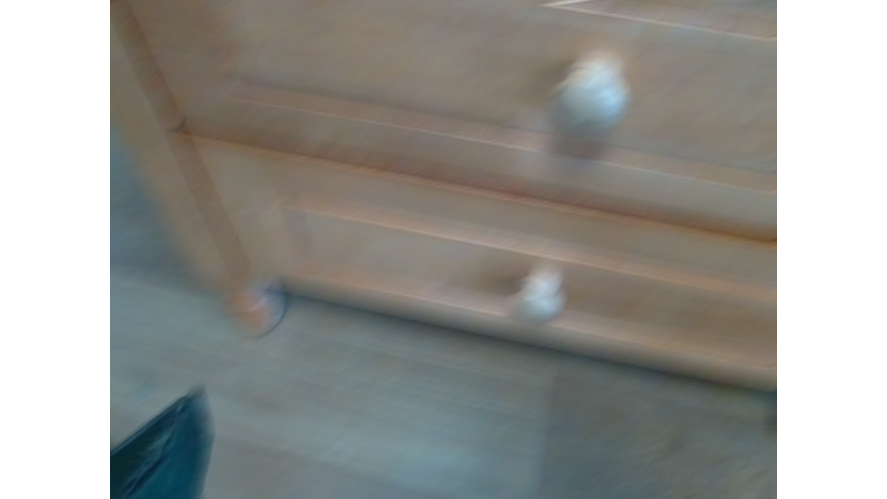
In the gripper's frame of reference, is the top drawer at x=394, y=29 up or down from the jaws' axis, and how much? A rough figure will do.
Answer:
up by 1 cm
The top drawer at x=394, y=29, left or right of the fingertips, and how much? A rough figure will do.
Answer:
left by 2 cm
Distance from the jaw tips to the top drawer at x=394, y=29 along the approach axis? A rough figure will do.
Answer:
~18 cm
